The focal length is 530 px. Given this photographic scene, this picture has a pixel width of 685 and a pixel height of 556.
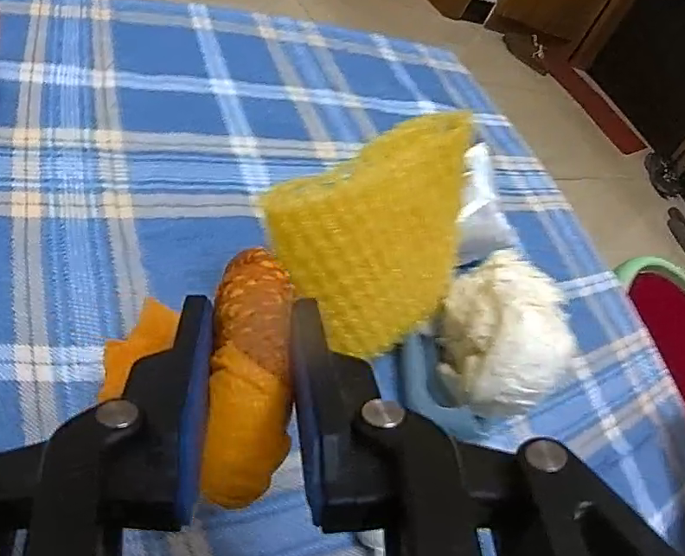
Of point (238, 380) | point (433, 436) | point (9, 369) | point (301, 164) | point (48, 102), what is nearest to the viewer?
point (433, 436)

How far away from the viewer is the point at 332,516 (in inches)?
2.82

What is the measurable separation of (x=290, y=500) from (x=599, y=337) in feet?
0.707

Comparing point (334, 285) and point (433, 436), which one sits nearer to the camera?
point (433, 436)

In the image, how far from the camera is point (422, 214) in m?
0.179

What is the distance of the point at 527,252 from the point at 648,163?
2.391 m

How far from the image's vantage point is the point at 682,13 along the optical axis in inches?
83.59

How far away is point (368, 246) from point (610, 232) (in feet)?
5.608

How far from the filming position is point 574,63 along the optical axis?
2638mm

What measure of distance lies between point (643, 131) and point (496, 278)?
9.396 ft

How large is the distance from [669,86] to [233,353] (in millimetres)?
2954

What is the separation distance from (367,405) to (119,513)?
0.136 ft

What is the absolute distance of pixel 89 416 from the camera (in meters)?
0.076

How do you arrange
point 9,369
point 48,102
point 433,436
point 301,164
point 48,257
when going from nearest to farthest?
point 433,436
point 9,369
point 48,257
point 48,102
point 301,164

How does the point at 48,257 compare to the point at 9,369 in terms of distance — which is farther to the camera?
the point at 48,257

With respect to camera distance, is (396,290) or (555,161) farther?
(555,161)

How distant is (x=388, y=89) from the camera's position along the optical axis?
0.349m

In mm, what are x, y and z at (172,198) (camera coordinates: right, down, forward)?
(-71, -33, 214)

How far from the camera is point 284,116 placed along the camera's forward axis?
279 mm

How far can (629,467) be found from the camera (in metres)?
0.244

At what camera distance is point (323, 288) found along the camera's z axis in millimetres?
168

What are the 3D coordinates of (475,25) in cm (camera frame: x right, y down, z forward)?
(66.2, -114.5, 224.5)

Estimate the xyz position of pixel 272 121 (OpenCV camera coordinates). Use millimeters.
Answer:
(-36, -83, 273)
